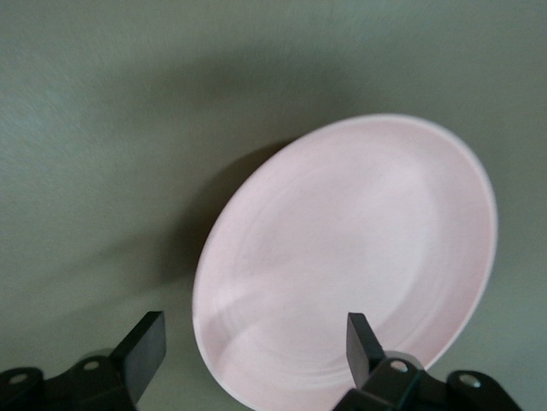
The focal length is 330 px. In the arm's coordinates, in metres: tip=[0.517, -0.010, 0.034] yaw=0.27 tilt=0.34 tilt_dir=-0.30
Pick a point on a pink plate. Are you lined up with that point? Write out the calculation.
Pink plate: at (367, 218)
Spot straight below the gripper: (241, 298)
Error right in the picture: about 0.085 m
Error up in the picture: about 0.040 m
Picture right, in the arm's axes = (cos(yaw), sin(yaw)) = (cos(0.27), sin(0.27)) = (0.964, 0.267)
Picture up, in the arm's axes = (-sin(yaw), cos(yaw)) = (-0.267, 0.964)
Move = error right * picture right + error up * picture up = 0.085 * (0.964, 0.267) + 0.040 * (-0.267, 0.964) = (0.071, 0.061) m
Target = tip + move = (0.517, -0.010) + (0.071, 0.061) = (0.588, 0.051) m
Distance to move = sqrt(0.071^2 + 0.061^2) = 0.094 m
Lined up (within 0.02 m)? 0.094 >= 0.02, so no
